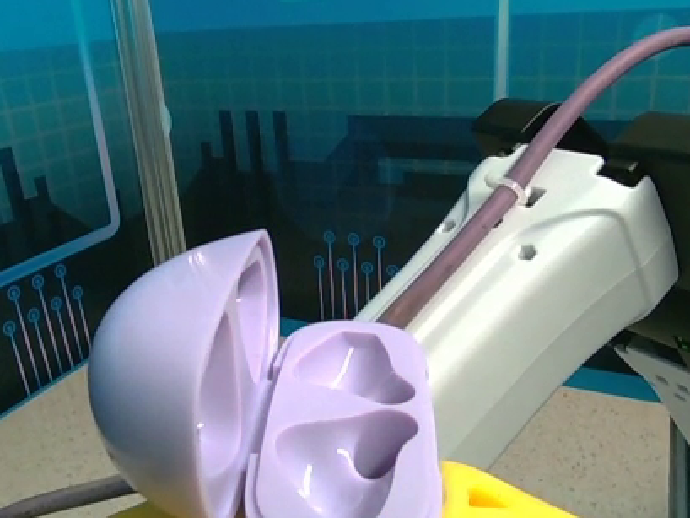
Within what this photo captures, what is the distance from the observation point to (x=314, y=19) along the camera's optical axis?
80.0 cm

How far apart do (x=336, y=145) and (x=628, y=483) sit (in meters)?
0.509

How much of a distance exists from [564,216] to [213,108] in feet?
2.556

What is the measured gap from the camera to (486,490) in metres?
0.076

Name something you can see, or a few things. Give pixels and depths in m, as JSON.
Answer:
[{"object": "lilac charging case", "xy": [343, 451], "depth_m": 0.072}]

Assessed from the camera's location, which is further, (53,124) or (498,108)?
(53,124)

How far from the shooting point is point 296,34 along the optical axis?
0.818m

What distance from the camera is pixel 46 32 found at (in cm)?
79.3

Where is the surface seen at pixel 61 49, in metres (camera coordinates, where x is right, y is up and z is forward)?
(-0.356, 0.263, 0.816)

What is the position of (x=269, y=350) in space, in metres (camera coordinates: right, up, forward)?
(-0.010, -0.012, 0.087)

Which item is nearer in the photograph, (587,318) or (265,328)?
(265,328)

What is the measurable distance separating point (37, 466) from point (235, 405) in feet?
2.317

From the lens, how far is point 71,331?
88.1 centimetres

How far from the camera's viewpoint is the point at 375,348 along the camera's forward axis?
8.6 cm

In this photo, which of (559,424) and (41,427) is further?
(41,427)

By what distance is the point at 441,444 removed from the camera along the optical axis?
18.2 centimetres

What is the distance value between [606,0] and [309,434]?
0.708m

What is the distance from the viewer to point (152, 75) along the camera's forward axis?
91.3 centimetres
